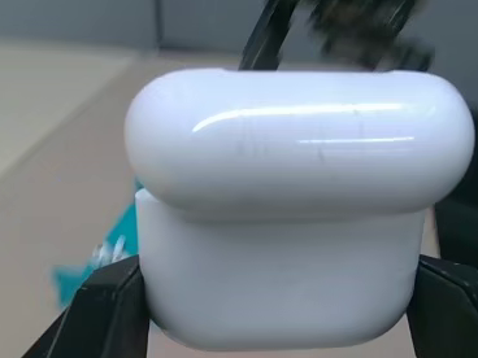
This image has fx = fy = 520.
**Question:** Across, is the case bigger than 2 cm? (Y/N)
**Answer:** Y

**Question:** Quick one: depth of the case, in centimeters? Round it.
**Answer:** 7

